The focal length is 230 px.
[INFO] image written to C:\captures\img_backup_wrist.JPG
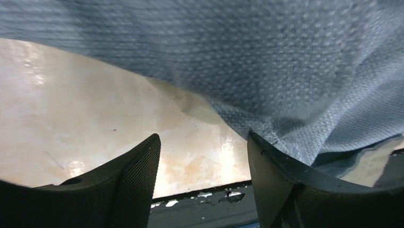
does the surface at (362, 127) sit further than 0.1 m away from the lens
yes
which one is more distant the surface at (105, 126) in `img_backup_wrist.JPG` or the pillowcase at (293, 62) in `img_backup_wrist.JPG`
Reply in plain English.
The surface at (105, 126) in `img_backup_wrist.JPG`, by depth.
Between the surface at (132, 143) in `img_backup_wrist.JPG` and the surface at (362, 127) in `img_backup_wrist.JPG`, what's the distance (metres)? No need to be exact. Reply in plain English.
About 0.20 m apart.
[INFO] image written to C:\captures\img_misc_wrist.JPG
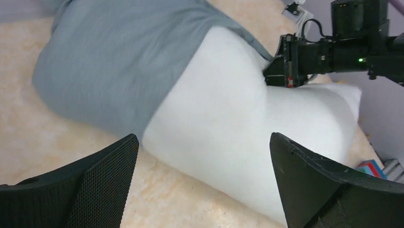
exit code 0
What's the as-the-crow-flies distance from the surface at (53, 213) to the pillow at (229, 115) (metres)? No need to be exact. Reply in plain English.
0.31 m or so.
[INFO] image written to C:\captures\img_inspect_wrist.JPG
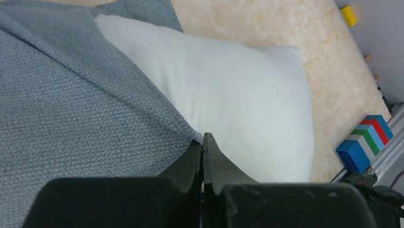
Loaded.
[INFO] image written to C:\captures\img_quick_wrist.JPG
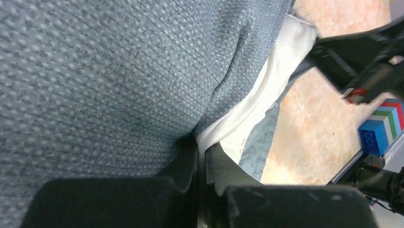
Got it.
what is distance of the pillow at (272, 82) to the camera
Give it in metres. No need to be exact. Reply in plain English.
Its depth is about 0.17 m.
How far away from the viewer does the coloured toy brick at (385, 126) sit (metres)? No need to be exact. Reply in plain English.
Close to 0.47 m.
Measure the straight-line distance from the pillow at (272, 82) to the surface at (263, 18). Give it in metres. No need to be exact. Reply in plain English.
Roughly 0.05 m.
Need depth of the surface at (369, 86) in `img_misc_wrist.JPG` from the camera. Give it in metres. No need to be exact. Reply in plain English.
Its depth is about 0.73 m.
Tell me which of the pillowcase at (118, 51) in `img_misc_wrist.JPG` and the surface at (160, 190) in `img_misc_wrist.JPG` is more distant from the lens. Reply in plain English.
The surface at (160, 190) in `img_misc_wrist.JPG`, it's more distant.
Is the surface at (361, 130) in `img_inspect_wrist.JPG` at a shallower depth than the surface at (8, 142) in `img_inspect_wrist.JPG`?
no
